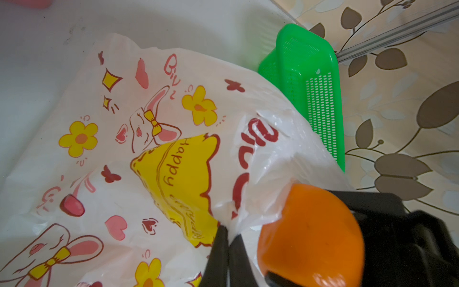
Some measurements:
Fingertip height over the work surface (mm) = 196
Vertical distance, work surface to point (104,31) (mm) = 0
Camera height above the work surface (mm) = 278
